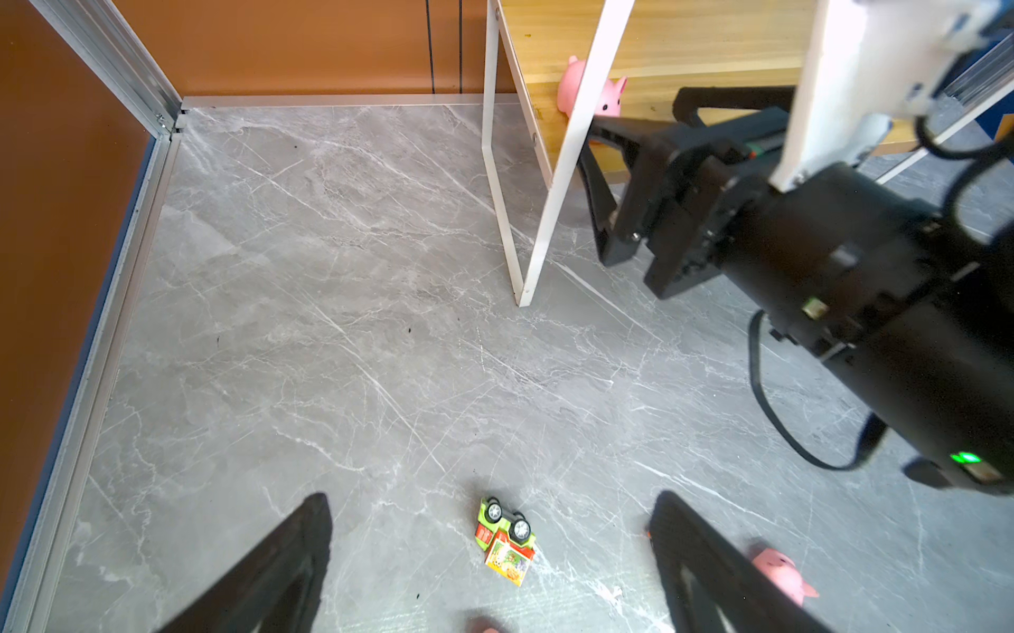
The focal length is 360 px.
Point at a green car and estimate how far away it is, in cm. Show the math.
Pixel: (498, 519)
Opposite edges: (478, 524), (527, 522)
Size in pixels = sqrt((527 - 478)^2 + (524 - 522)^2) = 49 px
True size: about 3.6 cm
Distance from the camera = focal length * true size / size in pixels = 360 * 3.6 / 49 = 26.4 cm
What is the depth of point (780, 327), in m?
0.145
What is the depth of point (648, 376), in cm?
34.1
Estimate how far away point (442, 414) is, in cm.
31.3
